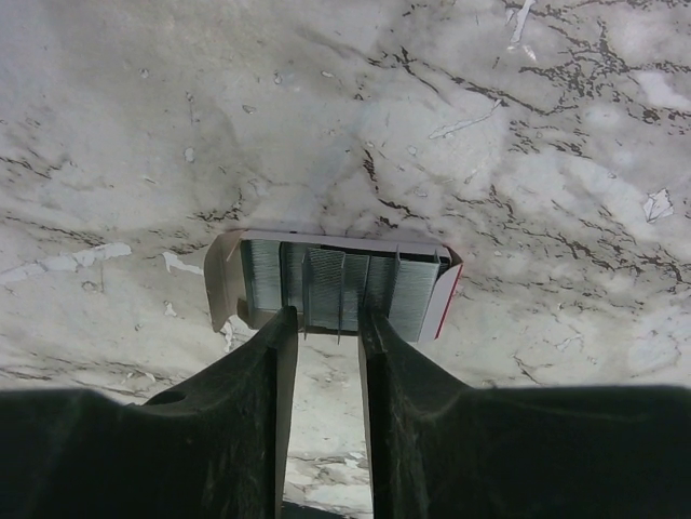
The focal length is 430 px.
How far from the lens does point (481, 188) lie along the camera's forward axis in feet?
0.420

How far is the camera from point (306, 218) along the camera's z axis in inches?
5.39

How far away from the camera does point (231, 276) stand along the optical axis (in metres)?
0.142

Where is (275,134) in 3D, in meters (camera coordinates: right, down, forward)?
(-0.020, -0.035, 0.119)

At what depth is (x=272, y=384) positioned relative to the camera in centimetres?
9.4

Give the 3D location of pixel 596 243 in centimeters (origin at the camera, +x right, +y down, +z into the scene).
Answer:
(8.3, -0.6, 14.0)

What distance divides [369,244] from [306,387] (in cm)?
9.1

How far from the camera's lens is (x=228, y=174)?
5.01 inches

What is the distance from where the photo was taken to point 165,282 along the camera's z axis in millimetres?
157

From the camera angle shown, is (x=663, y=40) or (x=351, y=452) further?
(x=351, y=452)

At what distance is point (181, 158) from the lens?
0.408 feet

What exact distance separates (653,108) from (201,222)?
134 mm

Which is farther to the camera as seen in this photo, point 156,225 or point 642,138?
point 156,225

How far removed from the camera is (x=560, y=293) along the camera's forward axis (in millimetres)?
155

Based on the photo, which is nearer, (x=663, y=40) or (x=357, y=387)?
(x=663, y=40)

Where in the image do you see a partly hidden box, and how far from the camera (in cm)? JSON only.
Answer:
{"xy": [224, 283], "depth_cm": 14.1}

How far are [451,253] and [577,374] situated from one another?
0.096 meters
